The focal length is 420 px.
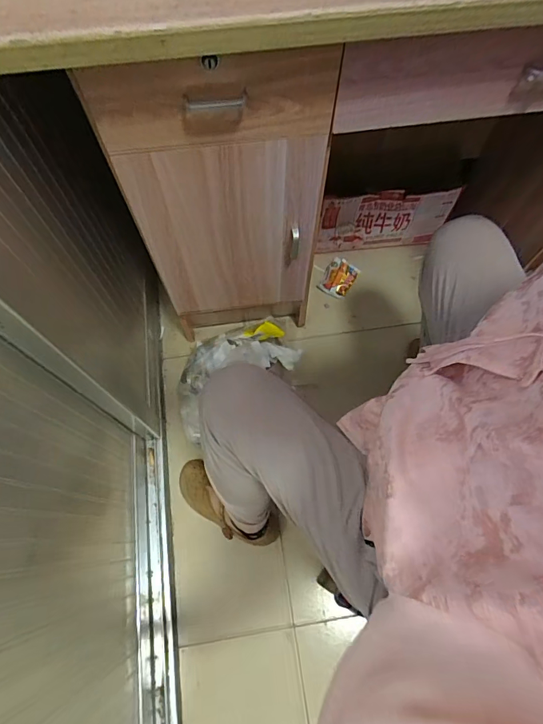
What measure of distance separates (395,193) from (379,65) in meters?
0.553

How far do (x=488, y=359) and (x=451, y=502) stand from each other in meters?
0.112

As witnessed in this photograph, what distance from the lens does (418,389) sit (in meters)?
0.351

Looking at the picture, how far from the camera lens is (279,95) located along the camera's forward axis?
1.523ft

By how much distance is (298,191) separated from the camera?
60.6 centimetres

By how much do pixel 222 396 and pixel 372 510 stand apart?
0.729 ft

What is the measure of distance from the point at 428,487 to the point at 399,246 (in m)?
0.961

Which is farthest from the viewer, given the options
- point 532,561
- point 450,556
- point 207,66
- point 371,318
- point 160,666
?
point 371,318

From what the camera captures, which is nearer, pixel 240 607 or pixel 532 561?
pixel 532 561

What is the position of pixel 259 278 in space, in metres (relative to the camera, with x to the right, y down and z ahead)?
(-0.024, -0.161, 0.804)

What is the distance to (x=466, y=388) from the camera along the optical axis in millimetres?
320

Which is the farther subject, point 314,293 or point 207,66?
point 314,293

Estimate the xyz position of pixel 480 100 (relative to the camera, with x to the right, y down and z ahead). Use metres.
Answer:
(0.253, -0.316, 0.505)

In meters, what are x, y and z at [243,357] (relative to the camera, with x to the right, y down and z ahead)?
(-0.060, -0.010, 0.897)

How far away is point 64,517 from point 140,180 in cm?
84.2

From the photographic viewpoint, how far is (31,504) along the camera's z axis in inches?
34.41

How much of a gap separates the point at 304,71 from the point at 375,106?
0.331 feet

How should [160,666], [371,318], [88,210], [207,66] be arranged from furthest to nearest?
[371,318] → [160,666] → [88,210] → [207,66]

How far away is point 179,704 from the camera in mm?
748

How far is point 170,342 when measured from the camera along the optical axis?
3.442 feet

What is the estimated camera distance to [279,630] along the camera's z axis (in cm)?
80.4

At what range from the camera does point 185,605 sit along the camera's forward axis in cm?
83.0

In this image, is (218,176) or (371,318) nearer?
(218,176)
